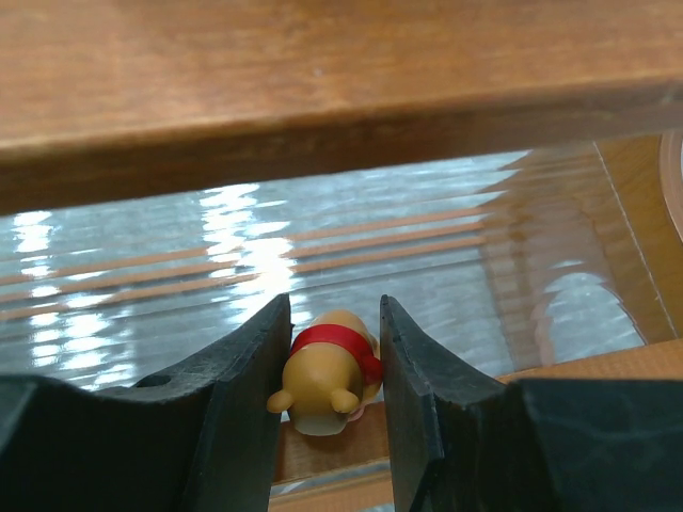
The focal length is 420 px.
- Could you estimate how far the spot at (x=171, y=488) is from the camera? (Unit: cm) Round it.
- about 6 centimeters
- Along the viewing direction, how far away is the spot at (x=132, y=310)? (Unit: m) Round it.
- about 0.31 meters
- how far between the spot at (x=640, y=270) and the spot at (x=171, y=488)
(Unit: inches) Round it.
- about 8 inches
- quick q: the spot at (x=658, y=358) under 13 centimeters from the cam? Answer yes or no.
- no
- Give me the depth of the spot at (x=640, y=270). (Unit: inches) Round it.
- about 8 inches
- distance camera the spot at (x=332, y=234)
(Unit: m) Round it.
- about 0.35 meters
